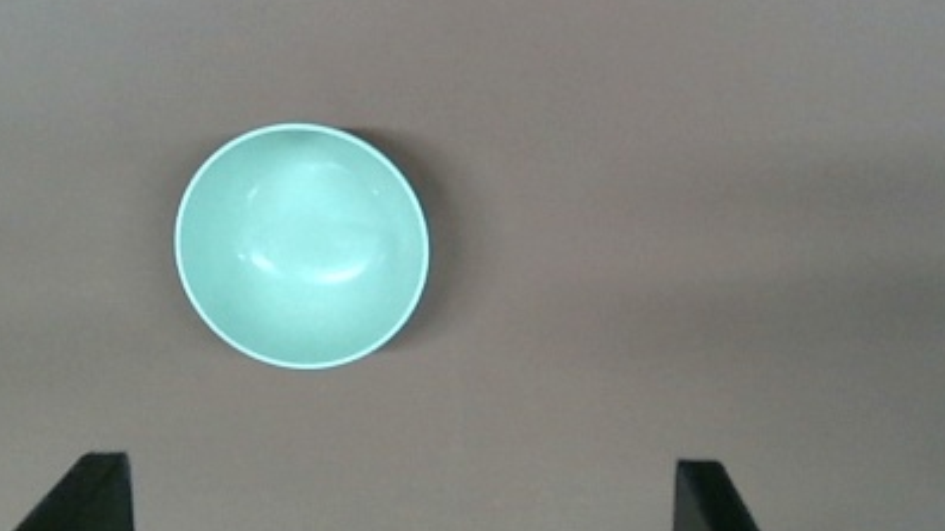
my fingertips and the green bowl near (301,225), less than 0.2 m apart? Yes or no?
No.
